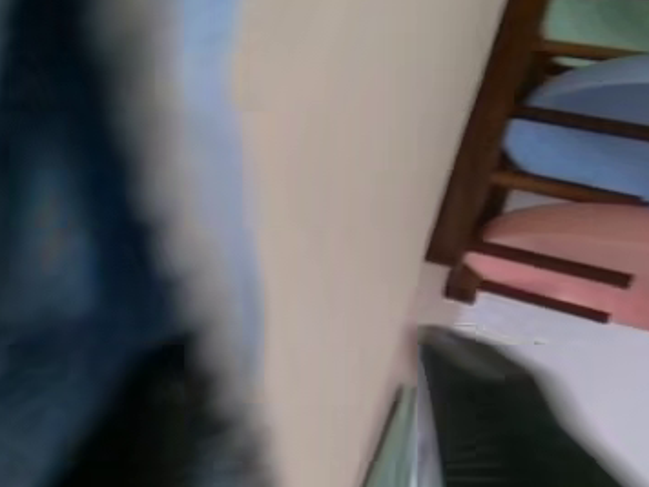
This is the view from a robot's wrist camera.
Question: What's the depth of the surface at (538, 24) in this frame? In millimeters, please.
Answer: around 409 millimeters

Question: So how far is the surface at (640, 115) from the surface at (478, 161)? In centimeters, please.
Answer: around 9.9 centimeters

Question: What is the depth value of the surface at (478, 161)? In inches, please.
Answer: around 15.9 inches

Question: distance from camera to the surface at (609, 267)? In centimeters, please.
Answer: around 45.7 centimeters

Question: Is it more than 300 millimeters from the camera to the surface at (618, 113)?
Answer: yes

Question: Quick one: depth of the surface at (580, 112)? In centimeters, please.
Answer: around 43.6 centimeters

